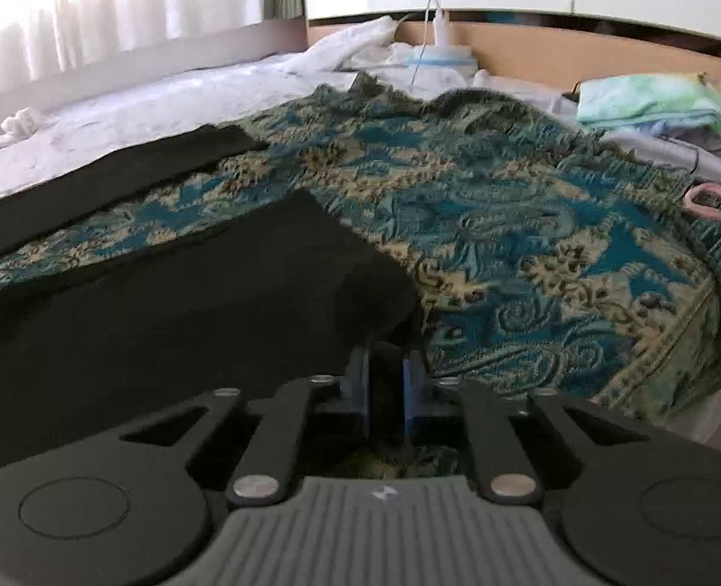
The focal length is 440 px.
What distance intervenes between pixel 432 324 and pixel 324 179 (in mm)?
199

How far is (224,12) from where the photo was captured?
4.559 feet

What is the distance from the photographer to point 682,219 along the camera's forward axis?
0.774ft

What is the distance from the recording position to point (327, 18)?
1.282 meters

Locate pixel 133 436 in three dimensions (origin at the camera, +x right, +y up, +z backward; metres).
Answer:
(-0.042, -0.027, -0.072)

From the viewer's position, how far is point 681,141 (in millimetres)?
339

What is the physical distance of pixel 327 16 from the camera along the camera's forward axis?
1.273 meters

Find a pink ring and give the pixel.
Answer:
[708,202]

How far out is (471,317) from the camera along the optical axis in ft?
0.630

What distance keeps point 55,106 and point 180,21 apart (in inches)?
22.40

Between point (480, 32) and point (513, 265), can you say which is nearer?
point (513, 265)

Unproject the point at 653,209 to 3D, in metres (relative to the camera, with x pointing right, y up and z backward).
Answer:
(0.199, 0.053, -0.249)

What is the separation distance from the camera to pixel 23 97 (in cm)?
114.3

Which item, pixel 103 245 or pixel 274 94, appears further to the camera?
pixel 274 94

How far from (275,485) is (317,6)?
5.321 feet

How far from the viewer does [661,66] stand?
1.585 ft

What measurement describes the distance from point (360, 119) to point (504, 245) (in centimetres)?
30.5

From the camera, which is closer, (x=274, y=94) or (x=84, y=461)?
(x=84, y=461)
